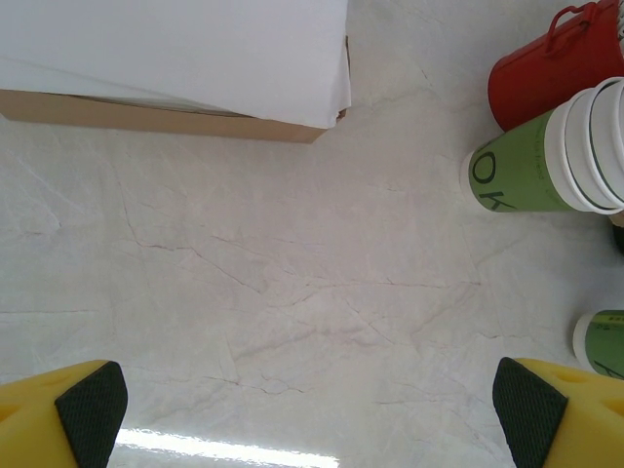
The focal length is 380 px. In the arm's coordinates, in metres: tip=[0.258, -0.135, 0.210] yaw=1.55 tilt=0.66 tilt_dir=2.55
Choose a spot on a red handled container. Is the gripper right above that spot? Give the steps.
Red handled container: pixel (577, 54)
Where the gripper would land: (201, 308)
Gap right in the image ≈ 0.263 m
Gap up in the image ≈ 0.190 m
Image right, in the arm's axes = (cos(yaw), sin(yaw)) = (cos(1.55), sin(1.55)) = (0.021, 1.000)
Image up, in the arm's axes = (-sin(yaw), cos(yaw)) = (-1.000, 0.021)
Move = gap right * image right + gap up * image up = 0.263 * (0.021, 1.000) + 0.190 * (-1.000, 0.021) = (-0.184, 0.267) m
Goal = tip + move = (0.258, -0.135) + (-0.184, 0.267) = (0.074, 0.132) m
Length of the move = sqrt((-0.184)^2 + 0.267^2) = 0.324 m
Lined up (within 0.02 m)? 0.324 >= 0.02, so no
